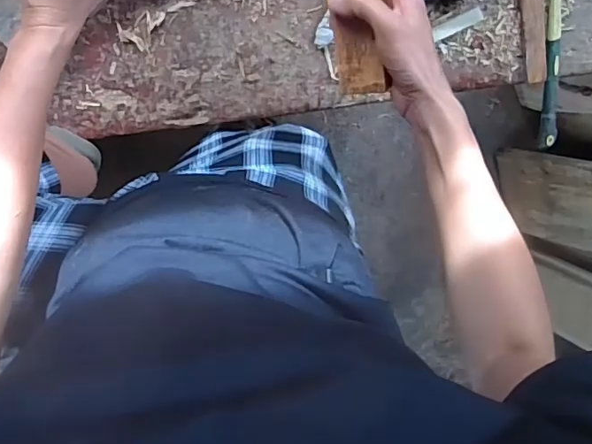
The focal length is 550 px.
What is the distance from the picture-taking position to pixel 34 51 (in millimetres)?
310

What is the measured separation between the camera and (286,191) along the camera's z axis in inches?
18.72

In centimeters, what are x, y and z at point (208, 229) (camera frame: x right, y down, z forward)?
(-5.8, 0.5, 36.5)

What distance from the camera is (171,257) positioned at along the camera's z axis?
1.110ft

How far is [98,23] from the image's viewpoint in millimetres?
556

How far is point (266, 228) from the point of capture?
1.261ft

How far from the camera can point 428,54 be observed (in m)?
0.393

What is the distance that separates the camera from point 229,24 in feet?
1.877

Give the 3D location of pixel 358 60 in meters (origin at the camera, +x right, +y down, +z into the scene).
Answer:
(0.054, -0.126, 0.424)

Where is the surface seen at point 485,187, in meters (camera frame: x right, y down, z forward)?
(0.144, -0.021, 0.395)

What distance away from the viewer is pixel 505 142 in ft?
4.296

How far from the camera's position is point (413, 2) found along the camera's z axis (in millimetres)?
404
